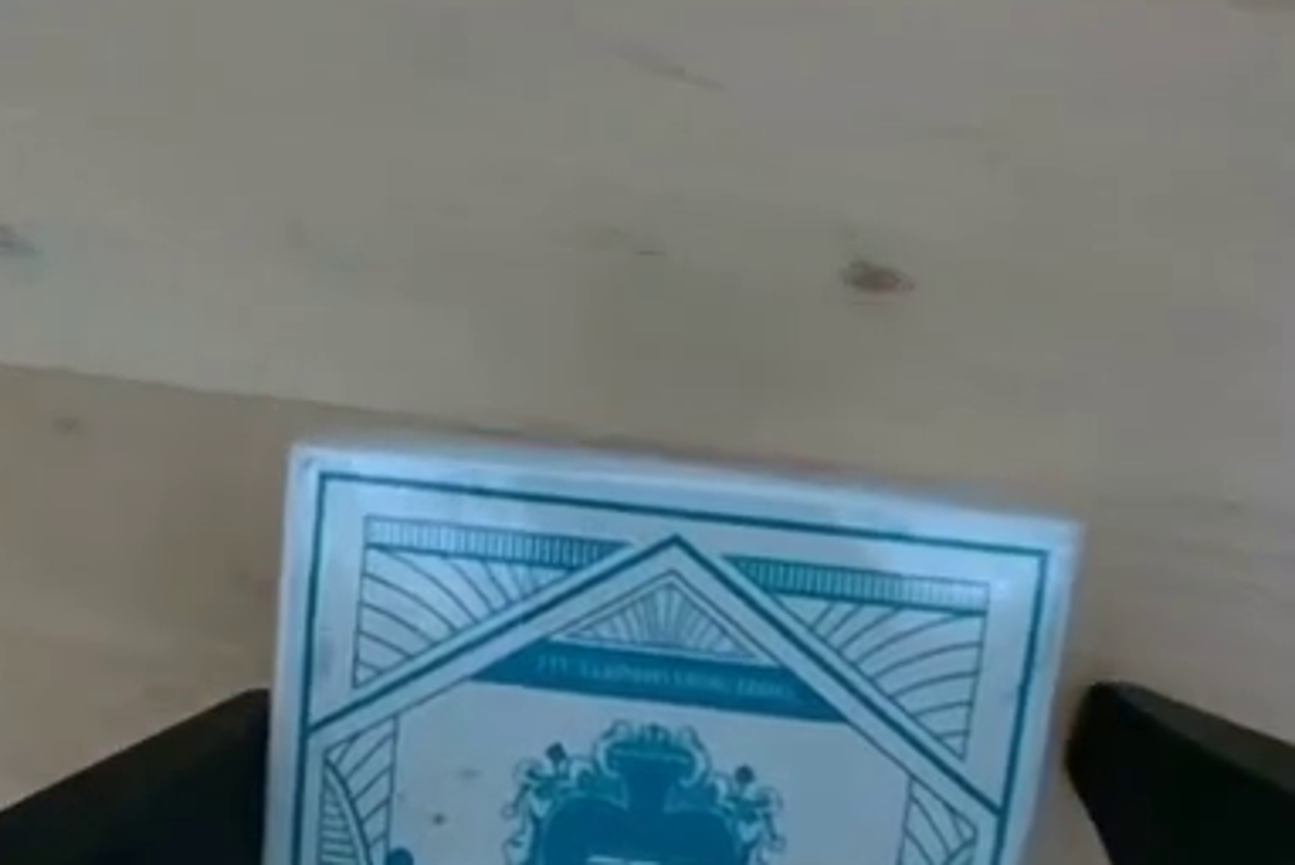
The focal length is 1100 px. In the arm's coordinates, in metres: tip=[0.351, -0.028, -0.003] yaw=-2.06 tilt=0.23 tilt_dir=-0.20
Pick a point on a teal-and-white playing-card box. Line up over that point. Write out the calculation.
Teal-and-white playing-card box: at (676, 842)
Where the gripper would land: (686, 728)
Gap right in the image: about -0.001 m
Gap up in the image: about -0.004 m
Image right, in the arm's axes = (cos(yaw), sin(yaw)) = (cos(-2.06), sin(-2.06)) = (-0.470, -0.883)
Image up, in the arm's axes = (-sin(yaw), cos(yaw)) = (0.883, -0.470)
Move = gap right * image right + gap up * image up = -0.001 * (-0.470, -0.883) + (-0.004) * (0.883, -0.470) = (-0.003, 0.003) m
Goal = tip + move = (0.351, -0.028) + (-0.003, 0.003) = (0.348, -0.025) m
Length of the move = sqrt((-0.003)^2 + 0.003^2) = 0.004 m
Already lined up (within 0.02 m)? 0.004 < 0.02, so yes
